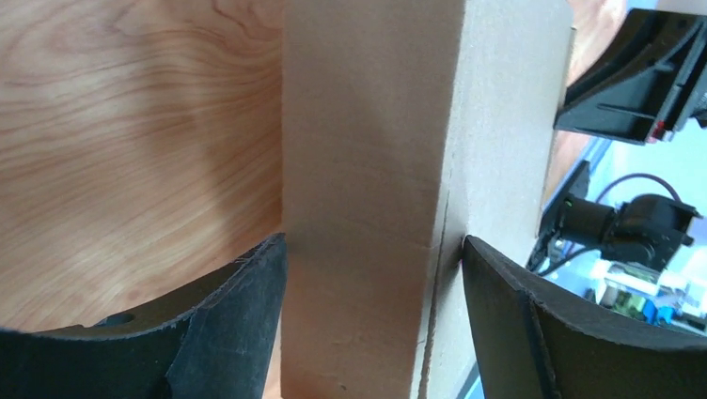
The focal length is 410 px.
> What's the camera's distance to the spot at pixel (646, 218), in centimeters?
46.7
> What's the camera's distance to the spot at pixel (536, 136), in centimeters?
24.4
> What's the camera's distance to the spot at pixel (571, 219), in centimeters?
53.4
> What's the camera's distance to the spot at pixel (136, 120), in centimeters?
16.5
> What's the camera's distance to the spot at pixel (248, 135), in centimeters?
20.0
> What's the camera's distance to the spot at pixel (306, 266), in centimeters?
14.3
